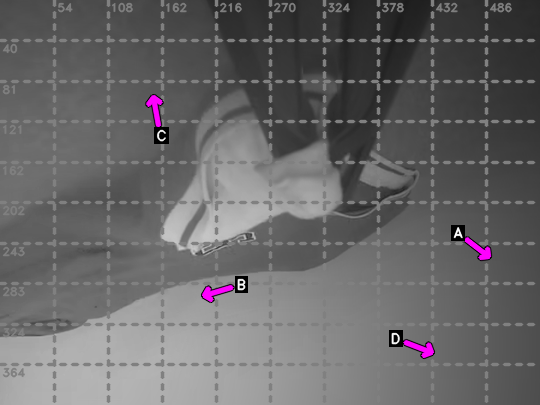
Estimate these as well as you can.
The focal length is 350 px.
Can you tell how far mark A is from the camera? 36.6 centimetres
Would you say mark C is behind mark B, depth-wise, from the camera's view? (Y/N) N
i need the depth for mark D 32.9 centimetres
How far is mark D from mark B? 29.8 centimetres
